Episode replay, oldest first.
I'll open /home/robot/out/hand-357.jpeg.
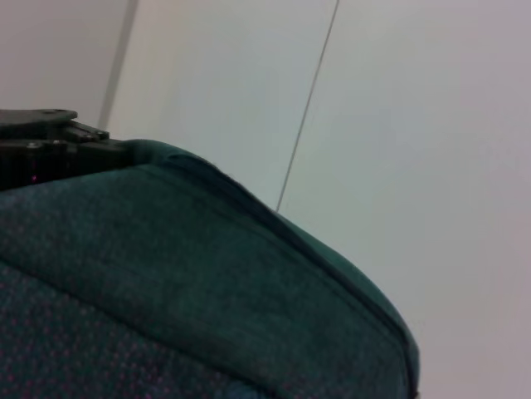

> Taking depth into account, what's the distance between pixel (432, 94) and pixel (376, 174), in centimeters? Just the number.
8.5
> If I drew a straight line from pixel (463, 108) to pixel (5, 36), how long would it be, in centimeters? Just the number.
101.4
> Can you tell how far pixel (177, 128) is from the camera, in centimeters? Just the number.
82.2
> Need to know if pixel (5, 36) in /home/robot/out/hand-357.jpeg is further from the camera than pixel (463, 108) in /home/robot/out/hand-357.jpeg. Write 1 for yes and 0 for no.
1
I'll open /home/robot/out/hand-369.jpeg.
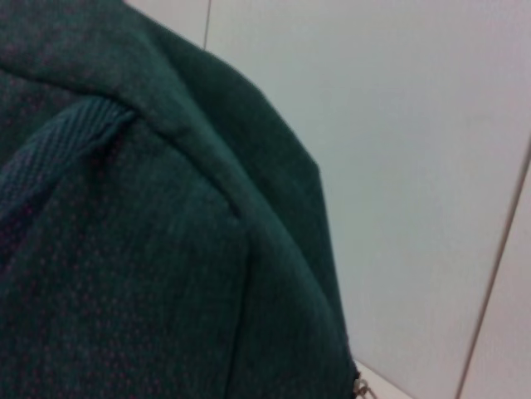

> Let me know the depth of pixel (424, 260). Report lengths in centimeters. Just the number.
37.9
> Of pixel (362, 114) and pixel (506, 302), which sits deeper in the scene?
pixel (362, 114)
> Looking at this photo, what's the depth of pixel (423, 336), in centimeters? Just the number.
38.4
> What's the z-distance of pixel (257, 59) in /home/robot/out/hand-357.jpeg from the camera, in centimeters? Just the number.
64.1
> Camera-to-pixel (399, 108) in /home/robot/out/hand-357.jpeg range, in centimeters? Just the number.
44.9
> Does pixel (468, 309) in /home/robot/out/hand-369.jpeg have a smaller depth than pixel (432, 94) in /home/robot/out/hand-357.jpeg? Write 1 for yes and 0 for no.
1
